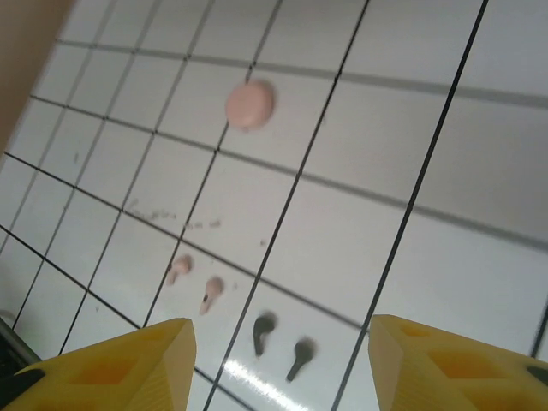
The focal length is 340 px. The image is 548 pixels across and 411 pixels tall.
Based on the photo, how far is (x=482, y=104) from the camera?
25.7 cm

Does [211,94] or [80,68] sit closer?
[211,94]

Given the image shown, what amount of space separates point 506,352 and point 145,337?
7.7 cm

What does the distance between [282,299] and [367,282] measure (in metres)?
0.073

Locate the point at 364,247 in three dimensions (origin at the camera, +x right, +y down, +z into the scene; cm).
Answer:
(7.2, 3.1, 26.9)

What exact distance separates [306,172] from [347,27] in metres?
0.149

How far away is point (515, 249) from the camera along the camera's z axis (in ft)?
0.744

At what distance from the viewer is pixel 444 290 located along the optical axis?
23.9 cm

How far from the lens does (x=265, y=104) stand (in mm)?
330

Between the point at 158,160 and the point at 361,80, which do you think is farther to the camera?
the point at 158,160

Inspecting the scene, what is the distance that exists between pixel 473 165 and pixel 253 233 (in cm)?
18.7

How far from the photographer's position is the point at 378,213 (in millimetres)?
271

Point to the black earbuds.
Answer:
(301, 352)

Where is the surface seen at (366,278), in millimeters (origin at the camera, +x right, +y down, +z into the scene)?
(72, 54, 263)

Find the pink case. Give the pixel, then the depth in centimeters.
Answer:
(250, 104), 33.2 centimeters

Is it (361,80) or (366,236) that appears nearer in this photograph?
(366,236)

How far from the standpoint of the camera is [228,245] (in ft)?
1.060

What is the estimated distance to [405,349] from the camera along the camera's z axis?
0.069 meters

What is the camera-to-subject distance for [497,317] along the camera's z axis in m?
0.222
